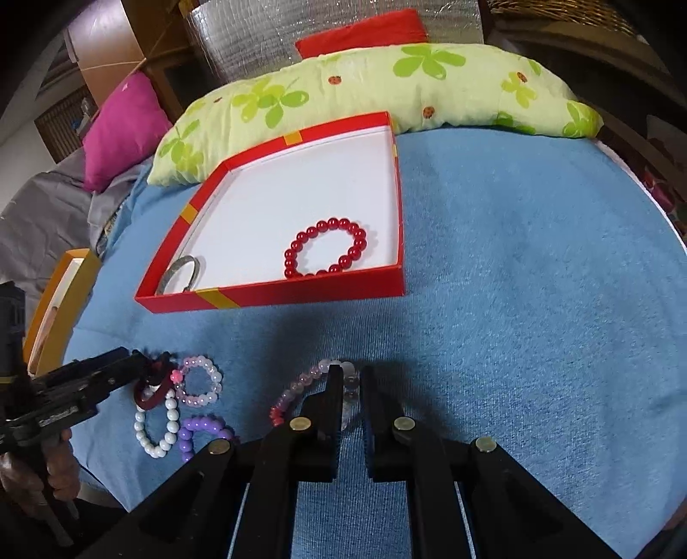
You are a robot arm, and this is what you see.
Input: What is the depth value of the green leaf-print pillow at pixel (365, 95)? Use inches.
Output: 10.7 inches, roughly.
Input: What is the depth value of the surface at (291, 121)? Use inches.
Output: 12.2 inches, roughly.
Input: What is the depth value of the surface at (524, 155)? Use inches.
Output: 9.0 inches, roughly.
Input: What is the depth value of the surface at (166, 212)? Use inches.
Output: 15.6 inches, roughly.
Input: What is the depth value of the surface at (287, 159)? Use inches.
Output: 12.4 inches, roughly.
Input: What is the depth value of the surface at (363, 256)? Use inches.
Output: 7.3 inches, roughly.
